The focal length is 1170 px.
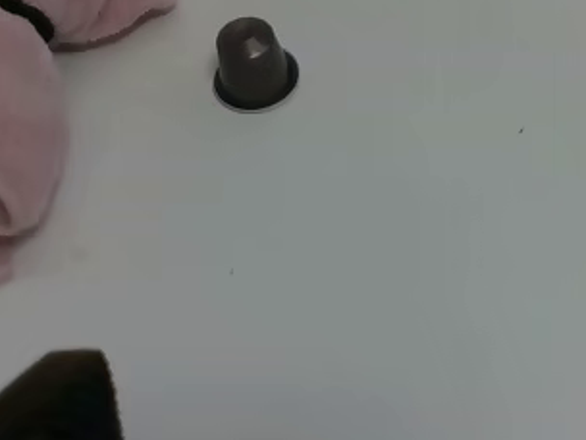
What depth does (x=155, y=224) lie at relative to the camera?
0.38 meters

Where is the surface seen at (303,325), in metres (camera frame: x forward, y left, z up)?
(0.351, -0.003, -0.031)

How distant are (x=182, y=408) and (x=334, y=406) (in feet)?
0.14

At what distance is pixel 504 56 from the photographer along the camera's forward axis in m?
0.40

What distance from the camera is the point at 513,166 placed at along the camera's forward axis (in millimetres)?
375

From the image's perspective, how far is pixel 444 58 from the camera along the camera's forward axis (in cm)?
40.8

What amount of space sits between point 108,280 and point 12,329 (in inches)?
1.20

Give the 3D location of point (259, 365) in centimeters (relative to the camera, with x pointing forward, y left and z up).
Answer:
(34.5, 0.9, -4.2)

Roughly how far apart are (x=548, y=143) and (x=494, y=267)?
52 mm

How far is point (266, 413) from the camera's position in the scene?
0.34 metres

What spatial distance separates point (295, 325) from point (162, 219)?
6.1cm

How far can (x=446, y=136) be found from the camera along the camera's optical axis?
0.39 metres

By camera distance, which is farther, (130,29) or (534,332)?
(130,29)

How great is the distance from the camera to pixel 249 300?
1.179ft

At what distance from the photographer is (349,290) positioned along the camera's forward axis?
0.36 meters

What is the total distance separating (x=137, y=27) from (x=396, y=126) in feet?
0.35

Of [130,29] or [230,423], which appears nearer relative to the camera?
[230,423]

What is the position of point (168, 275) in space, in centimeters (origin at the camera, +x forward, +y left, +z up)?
(36.9, 3.8, -1.7)

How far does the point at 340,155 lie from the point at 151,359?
0.298 feet

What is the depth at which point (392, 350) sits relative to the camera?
34.2 centimetres
